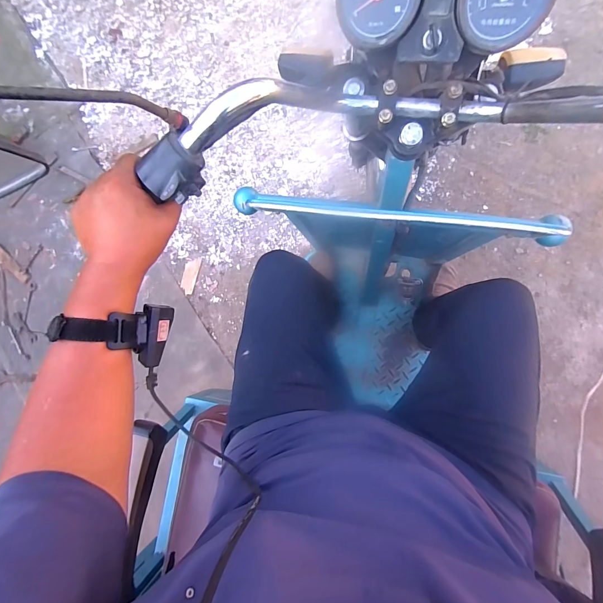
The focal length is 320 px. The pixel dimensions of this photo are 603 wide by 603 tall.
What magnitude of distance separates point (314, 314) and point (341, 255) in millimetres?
425

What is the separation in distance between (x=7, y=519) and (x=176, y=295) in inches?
44.76

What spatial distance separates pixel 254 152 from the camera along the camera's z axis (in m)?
1.322

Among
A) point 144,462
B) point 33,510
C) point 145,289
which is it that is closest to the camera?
point 33,510

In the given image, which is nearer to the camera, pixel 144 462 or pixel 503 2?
pixel 503 2

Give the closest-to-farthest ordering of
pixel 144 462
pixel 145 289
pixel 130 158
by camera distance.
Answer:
pixel 130 158
pixel 144 462
pixel 145 289

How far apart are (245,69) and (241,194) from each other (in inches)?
40.18

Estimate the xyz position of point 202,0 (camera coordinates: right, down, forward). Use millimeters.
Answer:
(-429, -1310, 1409)

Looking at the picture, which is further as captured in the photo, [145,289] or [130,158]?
[145,289]

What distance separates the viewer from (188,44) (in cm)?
140.1

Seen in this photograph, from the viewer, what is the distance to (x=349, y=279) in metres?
0.931

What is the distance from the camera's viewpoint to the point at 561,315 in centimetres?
107.3

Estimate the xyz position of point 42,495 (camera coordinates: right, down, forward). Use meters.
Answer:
(-0.189, 0.141, 0.236)

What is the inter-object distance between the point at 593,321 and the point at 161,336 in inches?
51.50

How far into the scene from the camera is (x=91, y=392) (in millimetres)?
296

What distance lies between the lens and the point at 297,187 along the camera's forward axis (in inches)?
49.63

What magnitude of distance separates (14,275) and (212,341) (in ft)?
3.132

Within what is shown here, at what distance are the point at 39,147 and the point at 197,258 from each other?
2.867 feet

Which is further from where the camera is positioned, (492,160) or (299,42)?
(299,42)

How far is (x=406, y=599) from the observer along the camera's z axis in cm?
17.2

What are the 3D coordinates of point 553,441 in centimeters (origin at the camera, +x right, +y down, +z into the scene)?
(80.0, 44.4, 102.5)

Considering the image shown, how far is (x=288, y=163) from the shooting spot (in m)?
1.288

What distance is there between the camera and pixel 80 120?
1.428 metres
